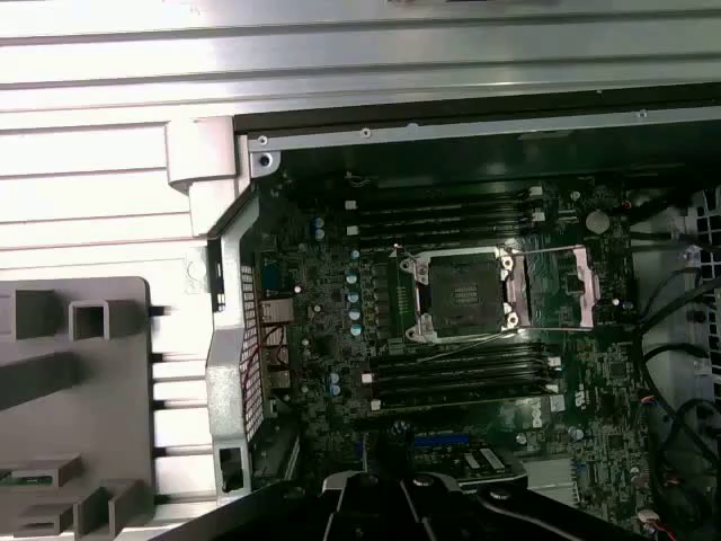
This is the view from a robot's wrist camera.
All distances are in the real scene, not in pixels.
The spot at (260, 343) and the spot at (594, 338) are 26.9 centimeters apart.
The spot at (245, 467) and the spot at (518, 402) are 24.0 centimeters apart.
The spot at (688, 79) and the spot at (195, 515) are 56.3 centimeters apart.
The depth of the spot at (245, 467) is 21.1 centimeters.
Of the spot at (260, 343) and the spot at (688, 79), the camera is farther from the spot at (688, 79).
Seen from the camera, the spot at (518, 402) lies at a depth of 36.3 centimeters.
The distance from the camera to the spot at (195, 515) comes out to 37.4 centimeters.
